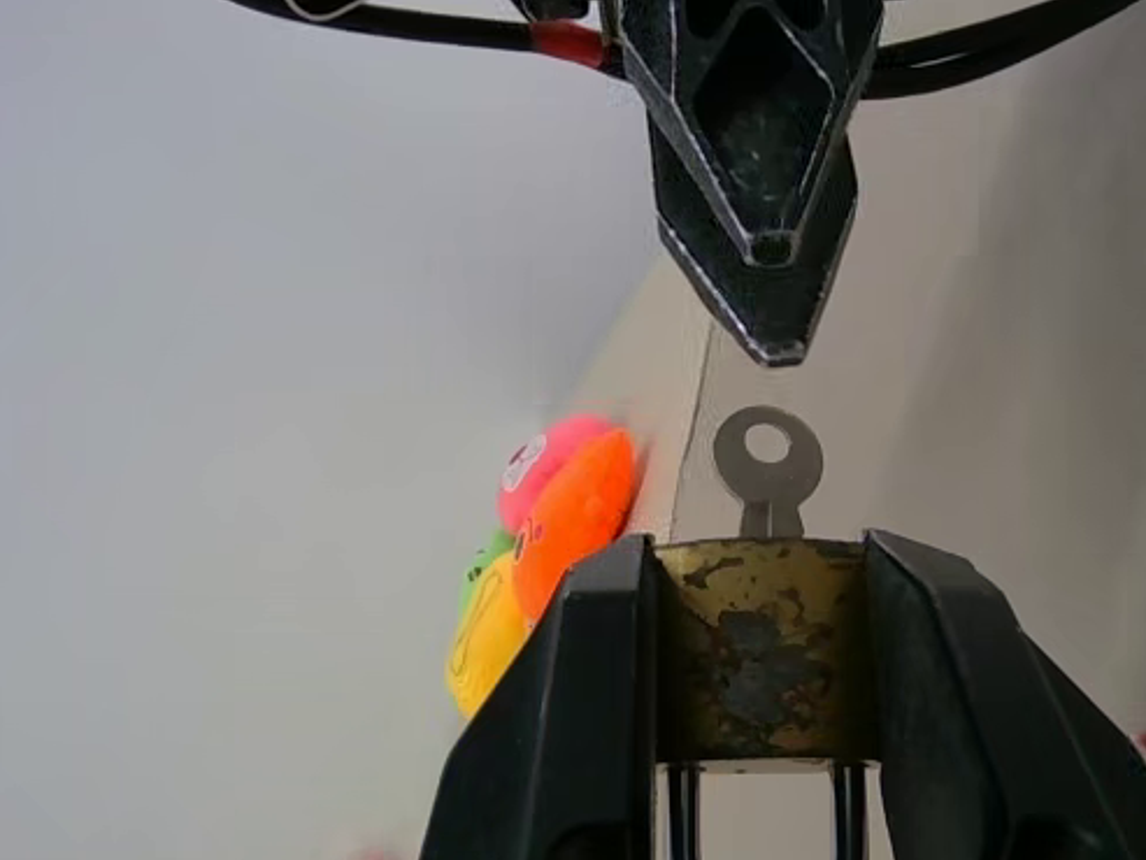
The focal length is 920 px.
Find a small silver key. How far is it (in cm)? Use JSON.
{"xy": [770, 491], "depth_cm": 10.8}
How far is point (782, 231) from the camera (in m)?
0.09
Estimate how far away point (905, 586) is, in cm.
8.3
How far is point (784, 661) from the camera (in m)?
0.09
